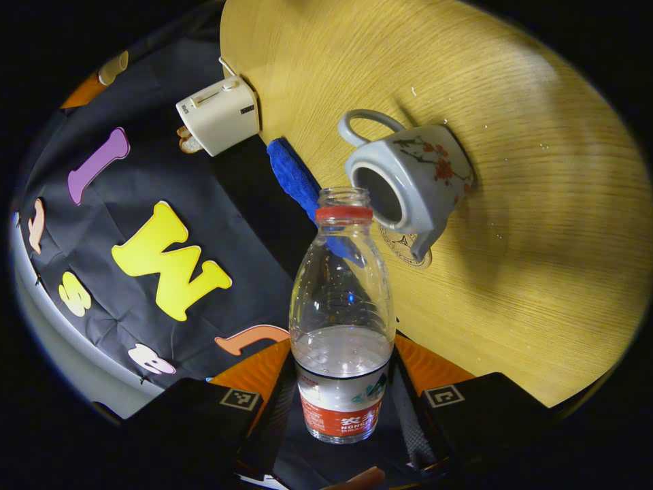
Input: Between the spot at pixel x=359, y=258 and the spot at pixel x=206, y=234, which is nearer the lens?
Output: The spot at pixel x=359, y=258.
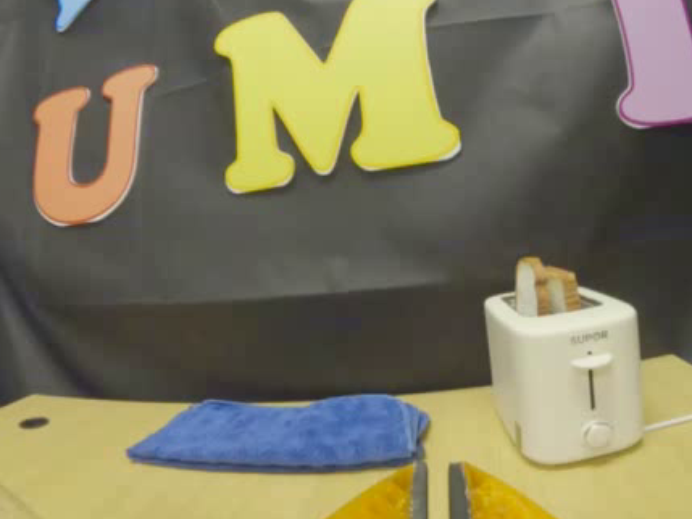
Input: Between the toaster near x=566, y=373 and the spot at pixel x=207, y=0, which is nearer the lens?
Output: The toaster near x=566, y=373.
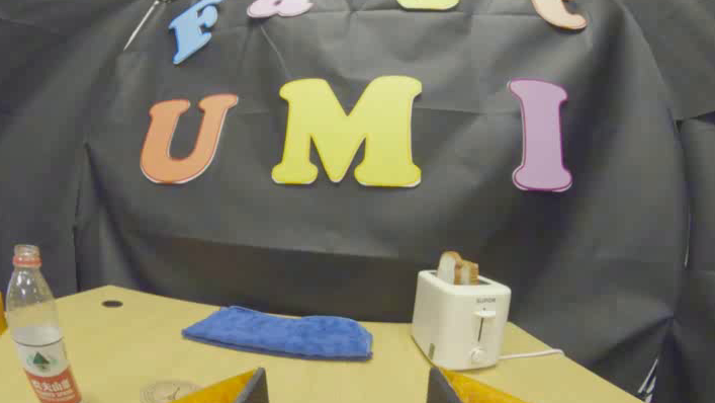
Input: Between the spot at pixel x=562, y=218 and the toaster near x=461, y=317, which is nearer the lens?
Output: The toaster near x=461, y=317.
